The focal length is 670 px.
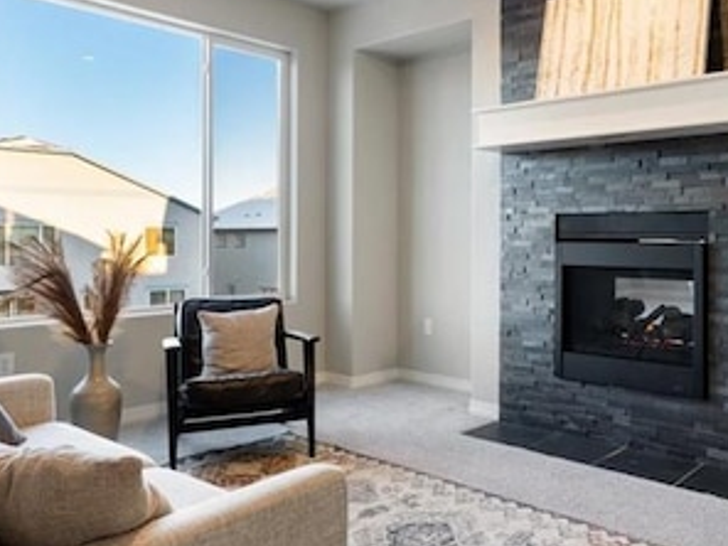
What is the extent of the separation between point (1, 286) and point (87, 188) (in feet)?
2.31

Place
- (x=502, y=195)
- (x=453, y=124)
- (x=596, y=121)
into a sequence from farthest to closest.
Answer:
(x=453, y=124)
(x=502, y=195)
(x=596, y=121)

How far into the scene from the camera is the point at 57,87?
13.8ft

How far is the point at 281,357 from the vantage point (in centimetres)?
392

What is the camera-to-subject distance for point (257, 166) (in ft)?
16.2

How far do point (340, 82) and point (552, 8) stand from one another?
1.94 metres

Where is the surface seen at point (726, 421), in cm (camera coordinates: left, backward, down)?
(-172, -296, 71)

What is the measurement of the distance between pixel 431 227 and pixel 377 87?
1131 mm

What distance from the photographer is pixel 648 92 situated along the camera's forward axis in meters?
2.85

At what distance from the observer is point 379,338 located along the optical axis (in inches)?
203

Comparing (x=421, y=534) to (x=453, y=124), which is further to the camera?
(x=453, y=124)

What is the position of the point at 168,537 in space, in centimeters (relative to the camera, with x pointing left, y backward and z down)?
(32, -128, 46)

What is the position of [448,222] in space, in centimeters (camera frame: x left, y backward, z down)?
(-65, -490, -38)

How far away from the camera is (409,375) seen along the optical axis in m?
5.18

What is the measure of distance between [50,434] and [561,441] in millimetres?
2354

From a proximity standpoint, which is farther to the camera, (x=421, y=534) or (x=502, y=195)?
(x=502, y=195)

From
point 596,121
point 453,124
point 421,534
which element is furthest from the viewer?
point 453,124

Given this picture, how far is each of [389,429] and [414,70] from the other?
2725 mm

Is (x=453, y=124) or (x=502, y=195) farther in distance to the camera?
(x=453, y=124)

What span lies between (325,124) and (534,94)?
1.90 meters

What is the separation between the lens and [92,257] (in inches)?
171

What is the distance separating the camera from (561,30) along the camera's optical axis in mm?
3414

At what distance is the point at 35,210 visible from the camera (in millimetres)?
4118
